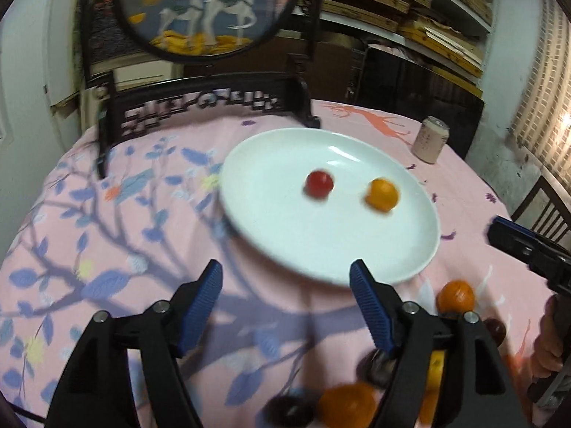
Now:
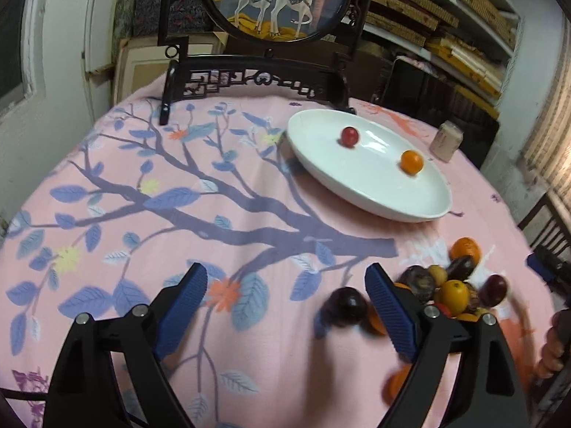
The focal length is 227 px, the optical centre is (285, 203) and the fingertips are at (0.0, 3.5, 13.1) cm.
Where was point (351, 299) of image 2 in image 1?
[290, 410]
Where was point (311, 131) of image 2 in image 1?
[253, 168]
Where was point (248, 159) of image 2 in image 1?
[181, 220]
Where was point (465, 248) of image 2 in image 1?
[456, 299]
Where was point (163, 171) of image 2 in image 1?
[96, 247]
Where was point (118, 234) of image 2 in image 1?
[66, 326]
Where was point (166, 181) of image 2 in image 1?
[99, 261]
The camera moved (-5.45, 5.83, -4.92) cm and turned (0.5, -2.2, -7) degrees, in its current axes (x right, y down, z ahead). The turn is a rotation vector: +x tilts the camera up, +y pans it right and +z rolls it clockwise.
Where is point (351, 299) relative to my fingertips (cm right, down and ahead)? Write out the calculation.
Match in image 1: (290, 410)
Lens distortion: too large to triangulate
Estimated depth ≈ 13.7 cm
Right of the camera ≈ 4.4 cm
Down from the camera ≈ 6.4 cm
From the fingertips = (right, down, depth) − fingertips = (4.4, 6.4, 13.7) − (0.0, 3.5, 13.1) = (4.4, 2.9, 0.6) cm
Between the fingers? no
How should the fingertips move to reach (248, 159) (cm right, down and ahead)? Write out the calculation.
Match in image 1: (181, 220)
Lens distortion: too large to triangulate
Estimated depth ≈ 26.2 cm
Right of the camera = (x − centre x) × depth ÷ focal length = (248 − 285) × 26.2 ÷ 227 = -4.3 cm
Down from the camera = (y − centre y) × depth ÷ focal length = (159 − 203) × 26.2 ÷ 227 = -5.1 cm
From the fingertips = (right, down, depth) − fingertips = (-4.3, -5.1, 26.2) − (0.0, 3.5, 13.1) = (-4.3, -8.6, 13.1) cm
Between the fingers? no
